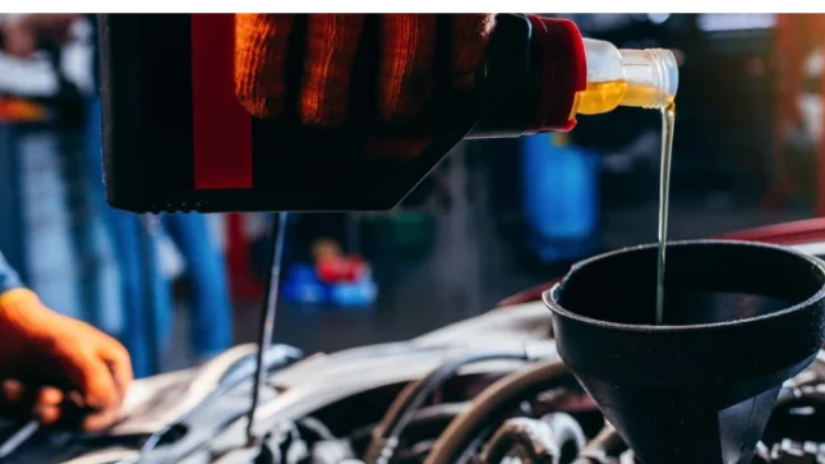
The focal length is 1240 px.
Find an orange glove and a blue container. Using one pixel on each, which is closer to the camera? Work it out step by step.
Orange glove: at (340, 55), depth ≈ 60.9 cm
Blue container: at (560, 196), depth ≈ 340.0 cm
Comparison: 60.9 < 340.0
Closer: orange glove
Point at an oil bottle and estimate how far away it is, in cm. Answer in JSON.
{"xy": [318, 165], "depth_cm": 64.7}
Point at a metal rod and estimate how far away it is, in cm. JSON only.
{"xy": [267, 320], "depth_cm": 89.6}
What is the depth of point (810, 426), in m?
0.814
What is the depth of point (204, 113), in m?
0.623
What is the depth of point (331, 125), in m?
0.631
